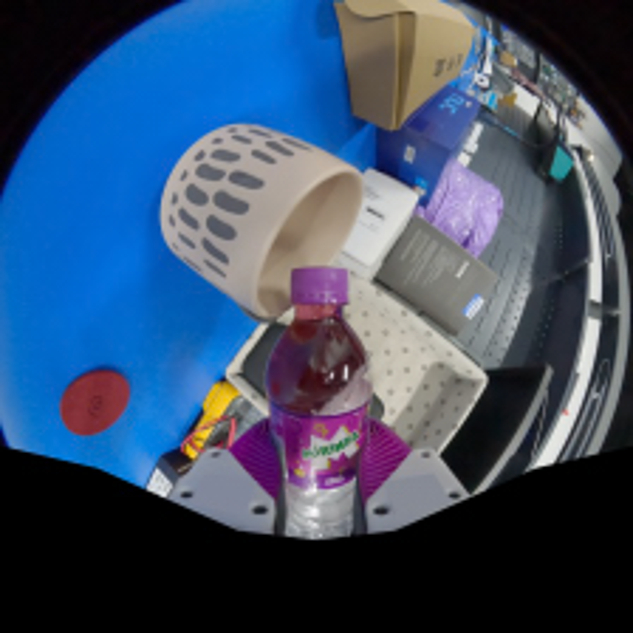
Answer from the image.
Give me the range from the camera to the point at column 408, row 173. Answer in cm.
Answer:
31.2 centimeters
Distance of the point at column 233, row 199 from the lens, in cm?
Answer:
8.7 centimeters
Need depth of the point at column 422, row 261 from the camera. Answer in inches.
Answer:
15.0 inches
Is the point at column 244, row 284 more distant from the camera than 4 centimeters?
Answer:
yes
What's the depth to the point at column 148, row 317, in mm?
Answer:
161 millimeters
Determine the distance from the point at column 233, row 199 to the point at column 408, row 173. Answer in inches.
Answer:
13.0 inches
